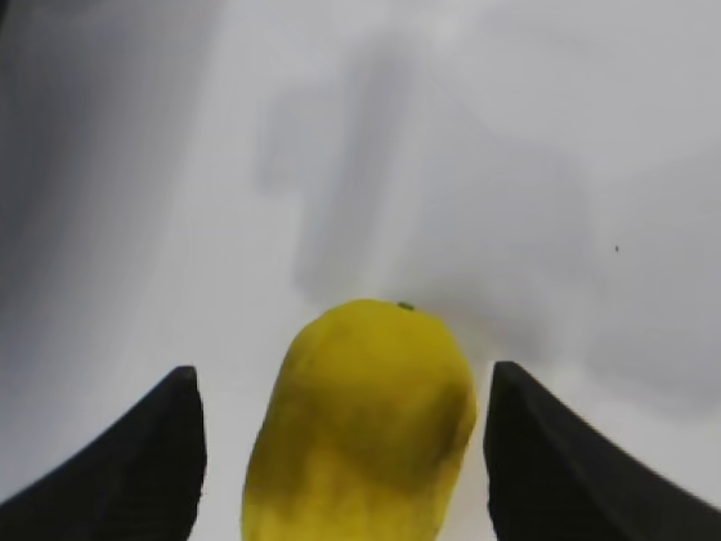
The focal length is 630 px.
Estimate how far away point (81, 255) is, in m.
0.20
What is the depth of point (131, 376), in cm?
18.7
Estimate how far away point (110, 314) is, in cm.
19.2
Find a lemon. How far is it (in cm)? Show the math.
Pixel: (362, 441)
Opposite edges: (261, 429), (451, 492)
Size in the image = sqrt((451 - 261)^2 + (492 - 429)^2) = 200 px
Actual size ≈ 4.0 cm
Depth = focal length * actual size / size in the image = 630 * 4.0 / 200 = 12.6 cm
